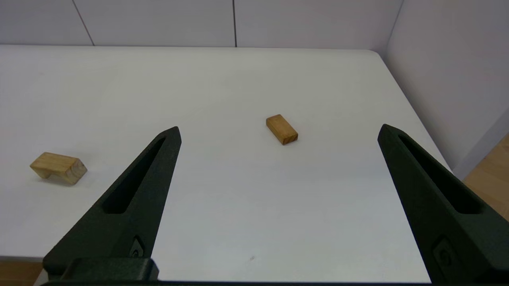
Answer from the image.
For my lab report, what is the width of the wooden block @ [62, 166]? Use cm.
3.3 cm.
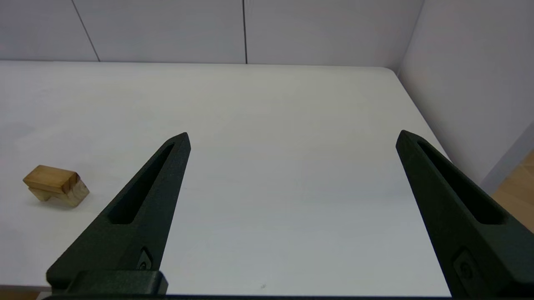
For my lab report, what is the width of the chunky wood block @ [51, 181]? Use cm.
3.8 cm.
